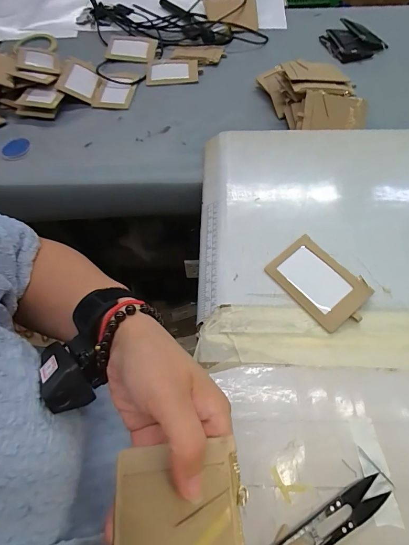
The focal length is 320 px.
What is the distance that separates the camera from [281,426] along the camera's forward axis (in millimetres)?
321

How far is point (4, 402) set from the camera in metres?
0.217

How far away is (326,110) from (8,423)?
23.08 inches

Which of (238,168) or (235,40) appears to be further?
(235,40)

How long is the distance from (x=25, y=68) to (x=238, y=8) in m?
0.523

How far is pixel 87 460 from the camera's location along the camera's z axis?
0.298 meters

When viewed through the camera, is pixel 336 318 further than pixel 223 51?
No

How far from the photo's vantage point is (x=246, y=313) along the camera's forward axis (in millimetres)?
372

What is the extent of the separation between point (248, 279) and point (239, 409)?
14.8 centimetres

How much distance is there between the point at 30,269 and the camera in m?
0.322

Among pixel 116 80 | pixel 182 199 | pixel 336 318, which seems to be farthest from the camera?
pixel 116 80

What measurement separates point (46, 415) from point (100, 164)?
43.9 centimetres

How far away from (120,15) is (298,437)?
959 mm

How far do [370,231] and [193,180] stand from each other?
28.5 centimetres

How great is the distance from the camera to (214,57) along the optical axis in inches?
27.24

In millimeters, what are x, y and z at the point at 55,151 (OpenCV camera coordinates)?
(-265, -219, 574)

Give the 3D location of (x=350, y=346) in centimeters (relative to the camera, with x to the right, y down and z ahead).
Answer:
(16.3, 8.2, 34.5)

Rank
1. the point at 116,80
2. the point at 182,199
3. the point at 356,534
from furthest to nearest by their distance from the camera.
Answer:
the point at 116,80, the point at 182,199, the point at 356,534

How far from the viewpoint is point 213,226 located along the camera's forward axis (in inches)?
17.46

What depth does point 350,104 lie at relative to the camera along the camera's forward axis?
51.3 cm

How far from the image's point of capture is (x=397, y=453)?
29.6 centimetres

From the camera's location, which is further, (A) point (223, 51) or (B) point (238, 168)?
(A) point (223, 51)

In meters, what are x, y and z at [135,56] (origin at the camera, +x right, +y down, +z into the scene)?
(-0.152, -0.482, 0.695)
